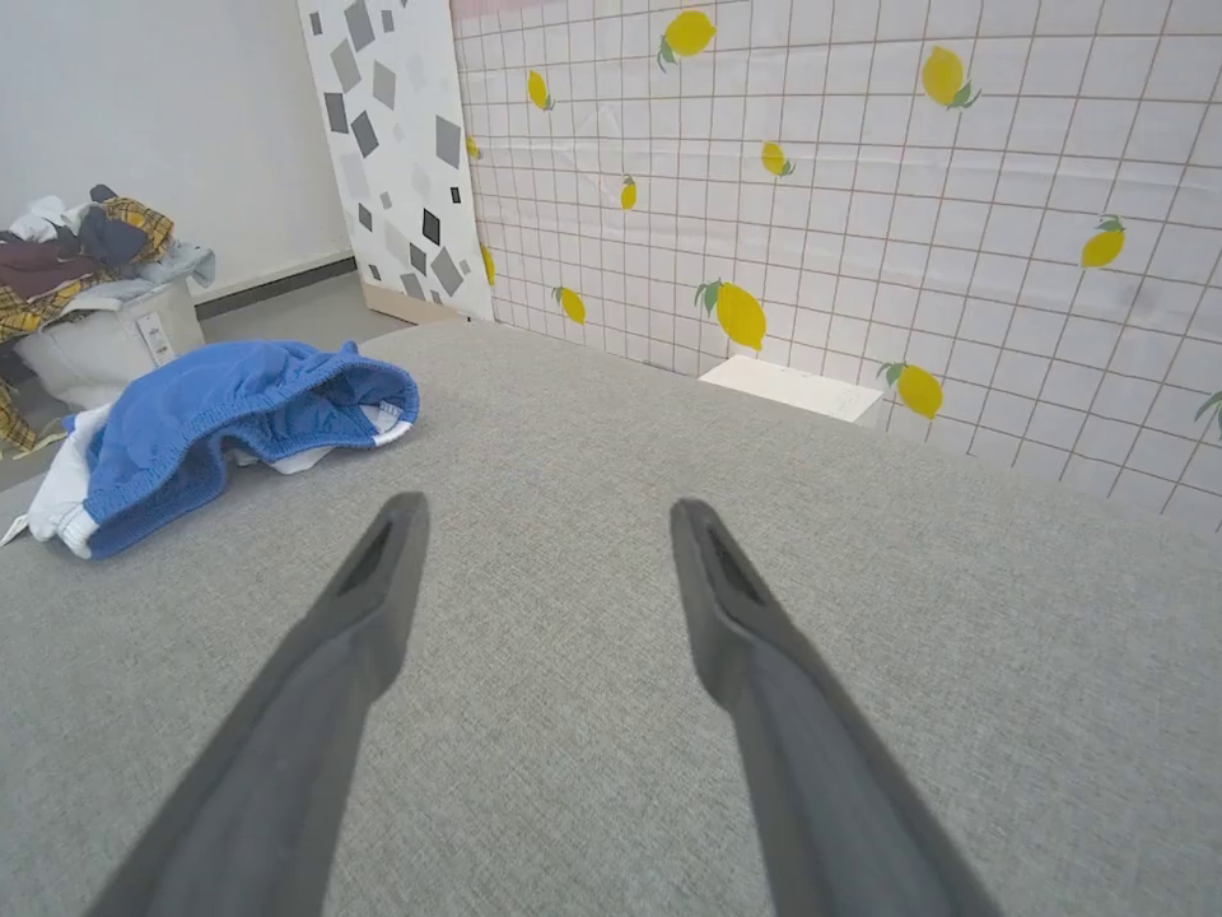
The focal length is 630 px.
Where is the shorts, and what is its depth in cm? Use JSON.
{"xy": [222, 428], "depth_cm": 32.6}
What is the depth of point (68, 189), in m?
1.521
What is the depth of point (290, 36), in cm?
170.1
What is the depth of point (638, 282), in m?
1.026
